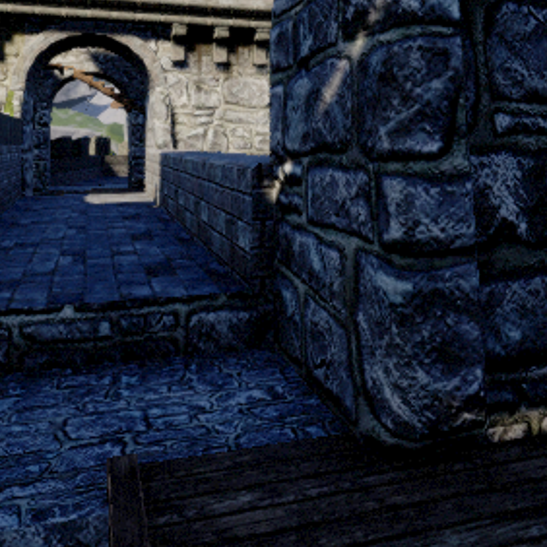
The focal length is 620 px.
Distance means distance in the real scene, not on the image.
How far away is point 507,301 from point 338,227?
1.04 metres

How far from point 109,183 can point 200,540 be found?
80.8 feet

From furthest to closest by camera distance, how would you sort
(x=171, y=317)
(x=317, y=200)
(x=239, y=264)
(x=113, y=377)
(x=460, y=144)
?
(x=239, y=264), (x=171, y=317), (x=113, y=377), (x=317, y=200), (x=460, y=144)

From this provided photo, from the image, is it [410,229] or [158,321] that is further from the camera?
[158,321]

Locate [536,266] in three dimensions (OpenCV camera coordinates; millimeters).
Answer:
(1511, -65, 3583)

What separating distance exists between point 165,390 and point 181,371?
346 millimetres

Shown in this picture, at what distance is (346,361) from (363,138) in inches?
51.8

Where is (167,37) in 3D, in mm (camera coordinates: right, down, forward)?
(-2491, -5577, 13866)

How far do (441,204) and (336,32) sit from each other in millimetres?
1286

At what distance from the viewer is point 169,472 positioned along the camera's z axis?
3.43 meters

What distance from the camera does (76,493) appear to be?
3311 millimetres

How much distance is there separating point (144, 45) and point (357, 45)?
461 inches

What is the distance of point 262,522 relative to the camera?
302 cm

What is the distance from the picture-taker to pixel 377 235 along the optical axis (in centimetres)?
324

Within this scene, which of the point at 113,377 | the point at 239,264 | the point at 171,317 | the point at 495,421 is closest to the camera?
the point at 495,421

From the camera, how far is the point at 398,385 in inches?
128

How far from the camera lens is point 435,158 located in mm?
2999

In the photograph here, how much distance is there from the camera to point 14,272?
592cm

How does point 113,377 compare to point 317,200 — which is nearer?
point 317,200

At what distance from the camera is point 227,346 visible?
518 centimetres

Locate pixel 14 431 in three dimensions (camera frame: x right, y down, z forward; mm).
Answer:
(-1486, 852, 3918)

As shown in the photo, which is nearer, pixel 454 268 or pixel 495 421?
pixel 454 268

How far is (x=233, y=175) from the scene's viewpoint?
219 inches
